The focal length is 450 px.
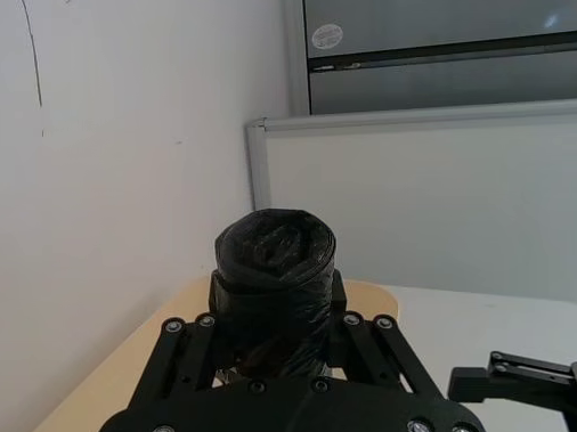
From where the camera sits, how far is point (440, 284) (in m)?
0.78

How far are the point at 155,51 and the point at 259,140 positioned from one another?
291mm

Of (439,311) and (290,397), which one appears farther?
(439,311)

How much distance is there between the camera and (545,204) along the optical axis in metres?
0.70

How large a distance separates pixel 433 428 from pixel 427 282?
71.2 cm

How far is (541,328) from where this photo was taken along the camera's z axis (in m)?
0.60

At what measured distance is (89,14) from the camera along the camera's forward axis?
1.321ft

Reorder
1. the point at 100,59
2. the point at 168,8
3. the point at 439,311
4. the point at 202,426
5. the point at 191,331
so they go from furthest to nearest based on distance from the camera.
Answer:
the point at 439,311 > the point at 168,8 > the point at 100,59 > the point at 191,331 > the point at 202,426

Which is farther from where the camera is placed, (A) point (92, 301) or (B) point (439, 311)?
(B) point (439, 311)

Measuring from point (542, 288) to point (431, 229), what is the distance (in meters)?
0.20

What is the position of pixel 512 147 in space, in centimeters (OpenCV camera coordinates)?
(33.5, -10.2, 68.5)

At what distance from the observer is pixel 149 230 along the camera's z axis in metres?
0.52

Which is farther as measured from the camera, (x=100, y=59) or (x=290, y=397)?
(x=100, y=59)

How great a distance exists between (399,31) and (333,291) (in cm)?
88.6

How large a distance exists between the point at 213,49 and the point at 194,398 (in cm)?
60.3

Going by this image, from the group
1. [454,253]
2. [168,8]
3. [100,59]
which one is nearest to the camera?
[100,59]

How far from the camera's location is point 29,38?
342 millimetres

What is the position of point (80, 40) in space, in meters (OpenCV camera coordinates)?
(-0.184, -0.156, 0.394)

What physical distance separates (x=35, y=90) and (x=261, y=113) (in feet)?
1.68

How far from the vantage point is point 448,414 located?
107 millimetres

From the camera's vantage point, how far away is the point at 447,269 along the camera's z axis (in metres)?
0.77

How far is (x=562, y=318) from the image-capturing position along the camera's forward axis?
61.8cm

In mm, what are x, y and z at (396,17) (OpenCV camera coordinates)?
(216, -398, 918)
